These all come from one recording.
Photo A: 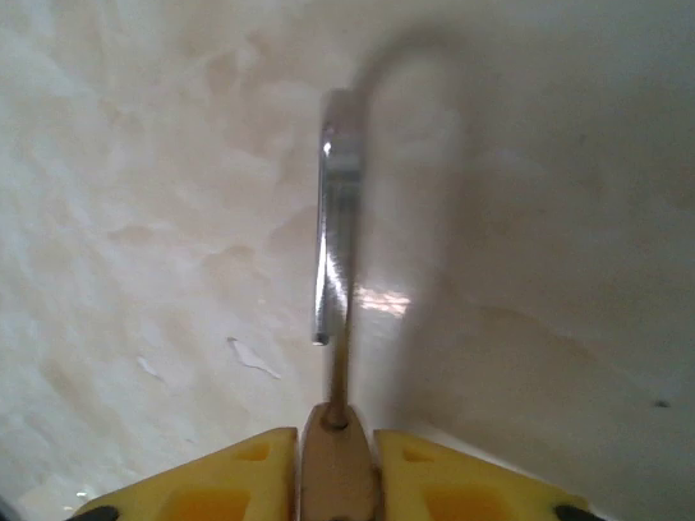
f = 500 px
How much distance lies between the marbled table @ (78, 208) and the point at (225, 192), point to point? approx. 2.6 inches
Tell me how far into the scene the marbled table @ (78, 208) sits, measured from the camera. approx. 5.8 inches
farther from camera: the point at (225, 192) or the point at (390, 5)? the point at (225, 192)
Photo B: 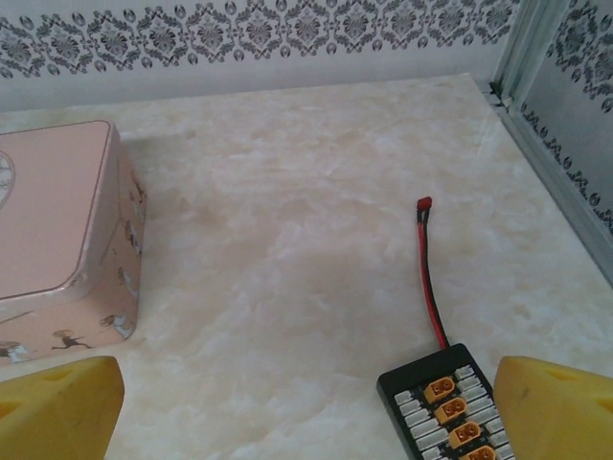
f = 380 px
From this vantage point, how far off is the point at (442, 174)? approx. 15.5 inches
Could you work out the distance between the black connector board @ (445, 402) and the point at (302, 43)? approx. 17.1 inches
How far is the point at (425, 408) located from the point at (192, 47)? approx. 18.6 inches
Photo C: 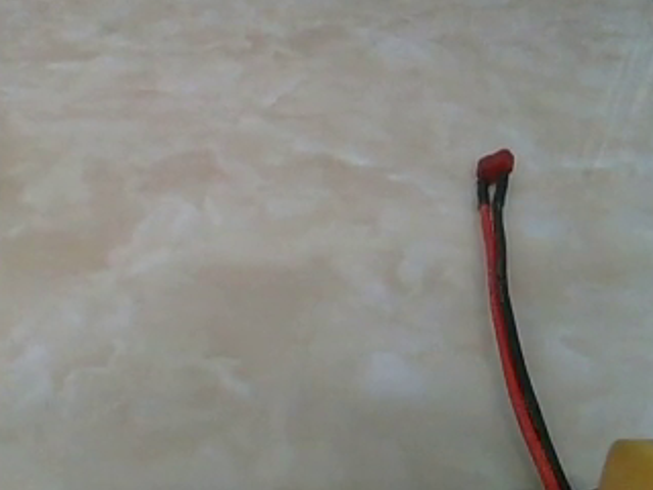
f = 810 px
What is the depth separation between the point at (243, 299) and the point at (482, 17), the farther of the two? approx. 6.0 inches
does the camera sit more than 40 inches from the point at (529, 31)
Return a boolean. false
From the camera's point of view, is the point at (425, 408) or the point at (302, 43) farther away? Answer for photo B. the point at (302, 43)
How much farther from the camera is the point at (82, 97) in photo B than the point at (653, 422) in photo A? 16.9 inches
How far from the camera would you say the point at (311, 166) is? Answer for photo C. approx. 13.2 inches
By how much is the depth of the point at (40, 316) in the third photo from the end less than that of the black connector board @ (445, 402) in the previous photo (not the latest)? 1.7 inches
